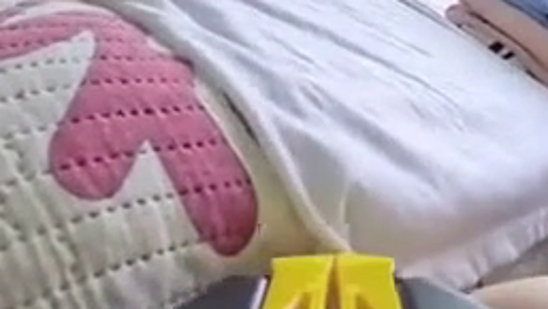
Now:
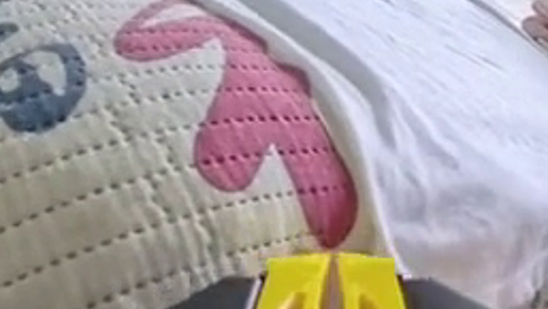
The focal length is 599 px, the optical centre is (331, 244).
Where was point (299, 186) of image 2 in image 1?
[181, 186]
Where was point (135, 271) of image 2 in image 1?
out of view
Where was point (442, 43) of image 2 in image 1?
[356, 30]
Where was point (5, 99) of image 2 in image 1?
out of view
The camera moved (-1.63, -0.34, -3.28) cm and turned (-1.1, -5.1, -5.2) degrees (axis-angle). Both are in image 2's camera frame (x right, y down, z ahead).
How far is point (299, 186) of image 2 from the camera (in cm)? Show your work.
In image 1: (181, 186)
Lens distortion: small
With the camera's turn undone = (181, 186) rotated by (1.1, 5.1, 5.2) degrees = (242, 165)
Parallax in x = 242 - 299 = -57 px
Pixels from centre = 242 - 331 = -89 px
Depth = (focal length × move right - pixels from centre × move ahead) / parallax = (599 × (-1.63) - (-89) × (-3.28)) / (-57) = (-976.37 - 291.92) / (-57) = -1268.29 / (-57) = 22.3 cm
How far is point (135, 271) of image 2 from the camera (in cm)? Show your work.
In image 1: out of view, so can't triangulate
Depth ≈ 17.4 cm
